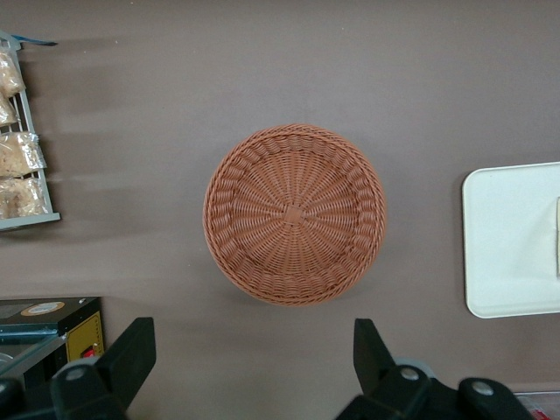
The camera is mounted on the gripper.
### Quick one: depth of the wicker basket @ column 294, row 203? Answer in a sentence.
The wicker basket @ column 294, row 203 sits 0.583 meters from the camera.

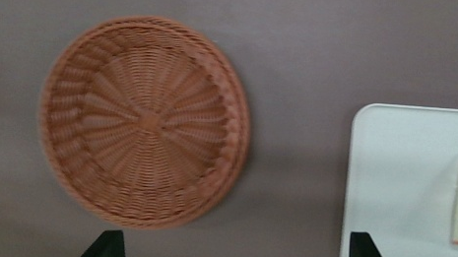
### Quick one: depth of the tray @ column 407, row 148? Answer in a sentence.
The tray @ column 407, row 148 sits 0.558 meters from the camera.

